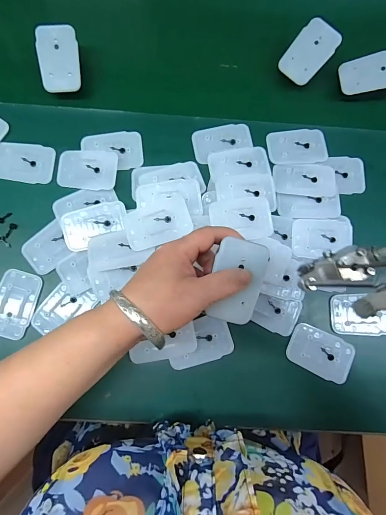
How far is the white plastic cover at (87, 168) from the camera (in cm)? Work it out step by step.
Edge pixels: (57, 171), (117, 171)
True span: about 6.8 cm
Apparent span = 117 - 57 = 60 px
Focal length: about 320 px
Distance = focal length * true span / apparent span = 320 * 6.8 / 60 = 36.3 cm
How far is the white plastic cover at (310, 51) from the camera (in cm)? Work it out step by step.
Edge pixels: (331, 26), (288, 78)
True span: about 8.2 cm
Apparent span = sqrt((331 - 288)^2 + (78 - 26)^2) = 67 px
Distance = focal length * true span / apparent span = 320 * 8.2 / 67 = 39.2 cm
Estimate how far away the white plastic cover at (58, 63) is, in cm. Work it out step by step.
Edge pixels: (55, 24), (61, 93)
True span: about 7.9 cm
Apparent span = sqrt((61 - 55)^2 + (93 - 24)^2) = 69 px
Distance = focal length * true span / apparent span = 320 * 7.9 / 69 = 36.6 cm
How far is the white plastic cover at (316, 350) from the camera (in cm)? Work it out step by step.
Edge pixels: (289, 341), (351, 367)
True span: about 7.3 cm
Apparent span = sqrt((351 - 289)^2 + (367 - 341)^2) = 67 px
Distance = focal length * true span / apparent span = 320 * 7.3 / 67 = 34.9 cm
